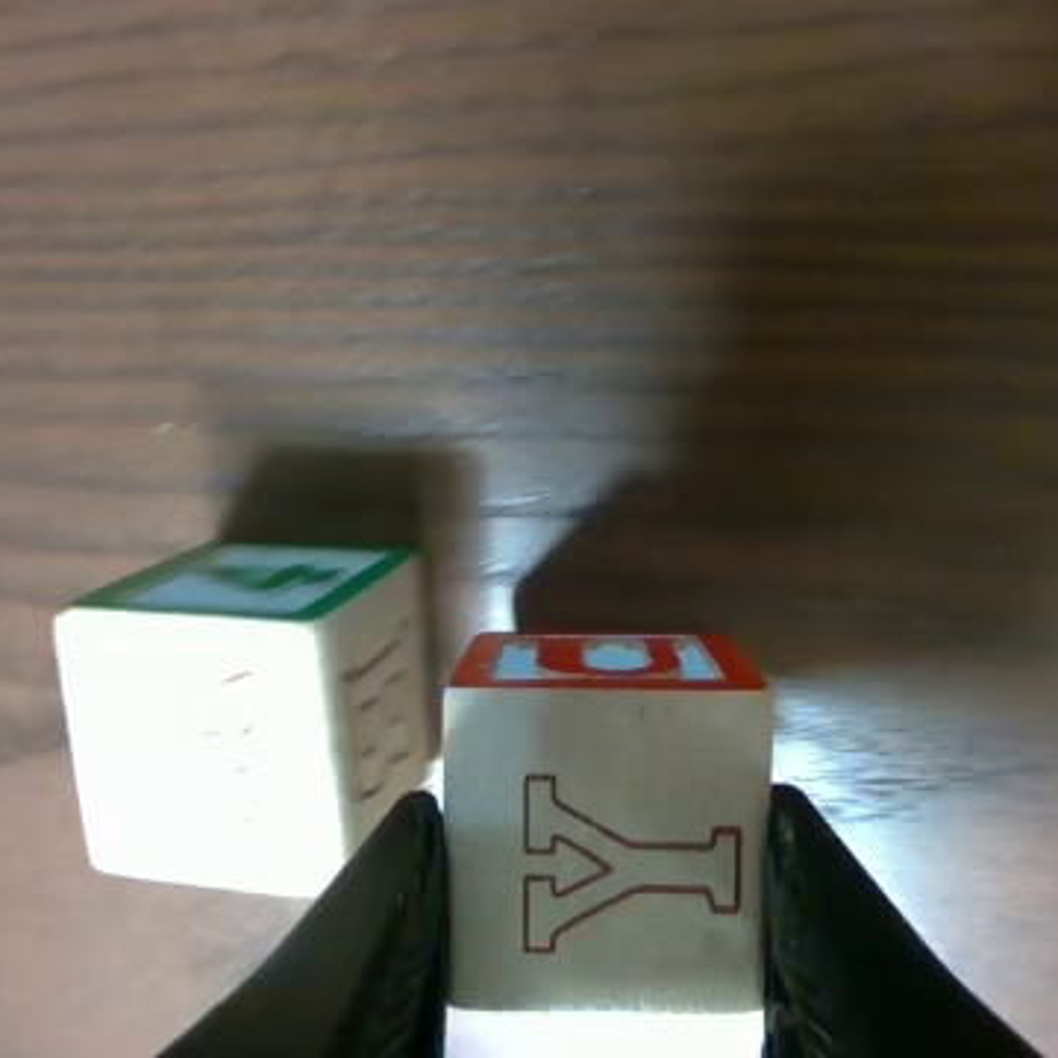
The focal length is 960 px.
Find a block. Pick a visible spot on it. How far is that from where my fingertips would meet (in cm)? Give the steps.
Where the fingertips would meet: pixel (585, 875), depth: about 9.5 cm
Block: pixel (606, 724), depth: about 8.6 cm
Forward = object depth - fingertip depth = 8.6 - 9.5 = -0.9 cm
Right of the fingertips: about 0.2 cm
Down from the fingertips: about -1.7 cm
Straight-line distance = sqrt(forward^2 + right^2 + down^2) = sqrt((-0.9)^2 + 0.2^2 + (-1.7)^2) = 1.9 cm
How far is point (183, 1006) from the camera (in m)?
0.146
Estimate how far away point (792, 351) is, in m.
0.106
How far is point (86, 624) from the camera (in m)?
0.099
